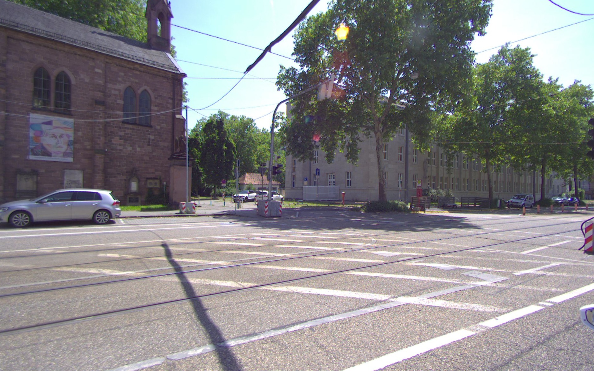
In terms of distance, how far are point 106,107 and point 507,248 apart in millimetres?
22482

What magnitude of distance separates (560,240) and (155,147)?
2260cm

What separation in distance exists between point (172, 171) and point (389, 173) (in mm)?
28655

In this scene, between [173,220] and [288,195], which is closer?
[173,220]

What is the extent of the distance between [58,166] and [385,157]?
111ft

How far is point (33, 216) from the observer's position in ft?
39.0

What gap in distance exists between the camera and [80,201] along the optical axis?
12.8 m

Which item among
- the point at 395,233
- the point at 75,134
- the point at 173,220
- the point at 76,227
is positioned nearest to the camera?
the point at 395,233

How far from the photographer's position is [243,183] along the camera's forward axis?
6418cm

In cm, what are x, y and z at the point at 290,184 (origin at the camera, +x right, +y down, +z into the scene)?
(-135, -50, 4943)

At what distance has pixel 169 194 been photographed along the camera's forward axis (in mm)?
20071

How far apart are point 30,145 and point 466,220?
79.7 ft

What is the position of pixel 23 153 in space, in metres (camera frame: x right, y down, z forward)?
(-15.49, -1.87, 17.14)

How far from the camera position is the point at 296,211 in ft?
68.2

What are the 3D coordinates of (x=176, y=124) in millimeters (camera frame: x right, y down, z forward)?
(-9008, -4491, 22388)

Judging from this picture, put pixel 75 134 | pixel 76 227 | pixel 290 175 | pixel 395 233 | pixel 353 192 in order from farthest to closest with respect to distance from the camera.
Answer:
1. pixel 290 175
2. pixel 353 192
3. pixel 75 134
4. pixel 76 227
5. pixel 395 233

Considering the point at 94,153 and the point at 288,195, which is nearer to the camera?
the point at 94,153

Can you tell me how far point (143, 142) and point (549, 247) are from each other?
2239 cm

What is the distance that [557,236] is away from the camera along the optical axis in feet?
34.9

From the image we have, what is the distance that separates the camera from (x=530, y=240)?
9458mm

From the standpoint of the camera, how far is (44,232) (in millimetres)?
10464

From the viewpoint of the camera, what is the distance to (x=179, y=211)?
683 inches

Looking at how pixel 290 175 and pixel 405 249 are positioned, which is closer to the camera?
pixel 405 249
